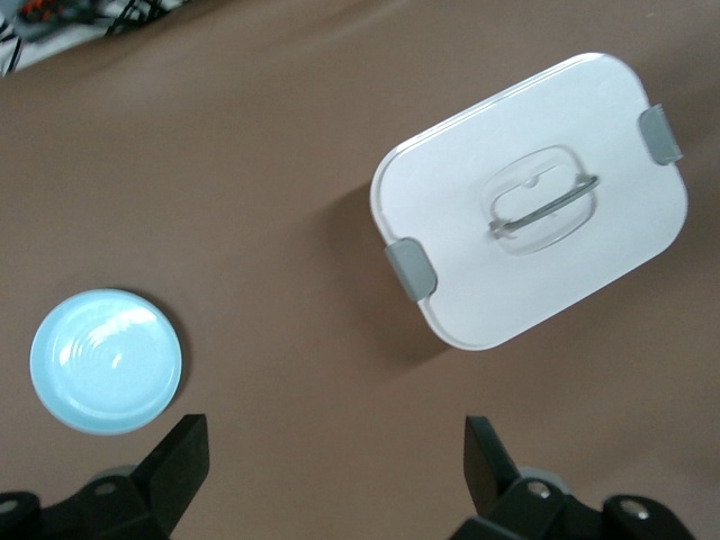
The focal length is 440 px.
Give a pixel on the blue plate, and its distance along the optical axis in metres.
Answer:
[105,360], 0.564 metres

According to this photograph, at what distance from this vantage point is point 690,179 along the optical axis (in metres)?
0.649

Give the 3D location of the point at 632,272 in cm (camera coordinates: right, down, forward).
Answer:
(40.1, -0.3, 64.5)

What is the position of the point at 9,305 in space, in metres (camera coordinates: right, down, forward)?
(-0.455, 0.039, 0.556)

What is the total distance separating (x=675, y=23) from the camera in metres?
0.634

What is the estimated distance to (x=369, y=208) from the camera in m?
0.599

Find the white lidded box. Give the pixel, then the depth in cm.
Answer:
(529, 282), 47.3 cm

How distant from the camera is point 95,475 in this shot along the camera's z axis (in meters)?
0.577

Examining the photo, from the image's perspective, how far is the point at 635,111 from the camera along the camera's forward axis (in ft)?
1.554

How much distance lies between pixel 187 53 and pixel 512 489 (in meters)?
0.631

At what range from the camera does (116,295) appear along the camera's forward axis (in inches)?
21.85

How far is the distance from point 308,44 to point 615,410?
68.8 cm

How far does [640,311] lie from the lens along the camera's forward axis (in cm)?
64.9

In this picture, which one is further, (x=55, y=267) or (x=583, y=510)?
(x=55, y=267)

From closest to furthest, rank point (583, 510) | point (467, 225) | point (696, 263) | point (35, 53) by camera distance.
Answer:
point (583, 510), point (467, 225), point (35, 53), point (696, 263)

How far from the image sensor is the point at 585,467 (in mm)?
651

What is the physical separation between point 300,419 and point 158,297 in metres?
0.253

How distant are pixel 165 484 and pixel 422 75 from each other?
1.961 feet

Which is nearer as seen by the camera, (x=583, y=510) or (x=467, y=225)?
(x=583, y=510)
